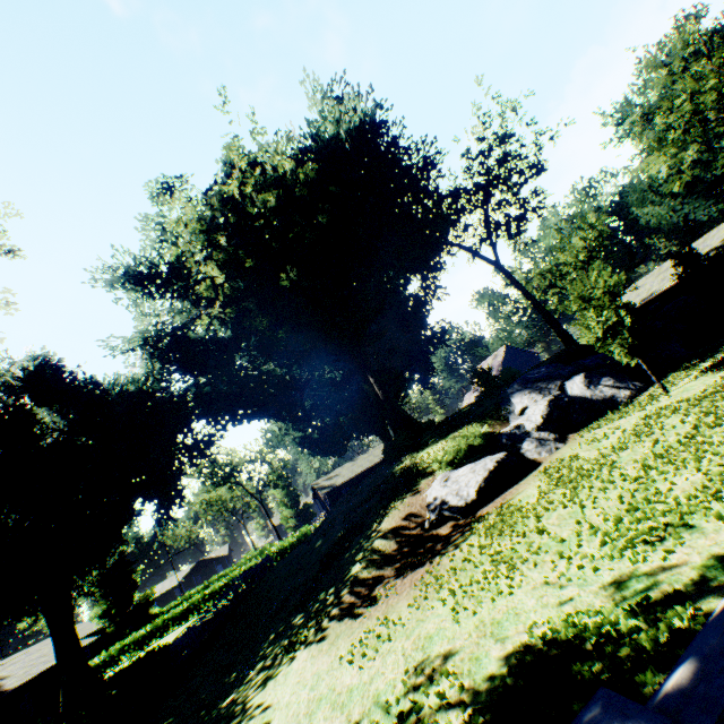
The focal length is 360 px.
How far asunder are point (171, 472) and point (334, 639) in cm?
3317

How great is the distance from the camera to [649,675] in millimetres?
3229

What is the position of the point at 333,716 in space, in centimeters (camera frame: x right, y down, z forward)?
(-47, 579, 591)

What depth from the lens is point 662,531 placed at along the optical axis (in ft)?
17.3

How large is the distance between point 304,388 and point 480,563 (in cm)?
2497

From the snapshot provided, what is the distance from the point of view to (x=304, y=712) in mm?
6598

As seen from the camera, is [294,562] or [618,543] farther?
[294,562]

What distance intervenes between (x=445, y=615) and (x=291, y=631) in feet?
23.3

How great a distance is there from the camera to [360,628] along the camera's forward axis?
834 centimetres

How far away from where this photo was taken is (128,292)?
30891mm

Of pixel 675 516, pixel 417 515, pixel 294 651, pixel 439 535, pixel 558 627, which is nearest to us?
pixel 558 627

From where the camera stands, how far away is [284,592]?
18.6 meters

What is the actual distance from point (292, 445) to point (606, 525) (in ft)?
127

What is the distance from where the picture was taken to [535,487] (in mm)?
10867

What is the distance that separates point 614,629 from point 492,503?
27.0 ft

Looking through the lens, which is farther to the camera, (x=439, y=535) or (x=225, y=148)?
(x=225, y=148)

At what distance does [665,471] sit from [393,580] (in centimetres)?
722

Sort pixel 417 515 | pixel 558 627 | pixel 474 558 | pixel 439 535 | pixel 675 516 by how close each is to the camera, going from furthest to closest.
1. pixel 417 515
2. pixel 439 535
3. pixel 474 558
4. pixel 675 516
5. pixel 558 627

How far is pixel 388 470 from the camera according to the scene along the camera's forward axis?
22219 millimetres

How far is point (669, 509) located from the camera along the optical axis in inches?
220

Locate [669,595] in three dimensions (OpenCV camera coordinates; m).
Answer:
(3.43, 2.61, 4.04)

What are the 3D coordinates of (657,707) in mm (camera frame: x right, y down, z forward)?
(1687, 1971, 2064)

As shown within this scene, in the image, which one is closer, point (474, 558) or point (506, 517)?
point (474, 558)
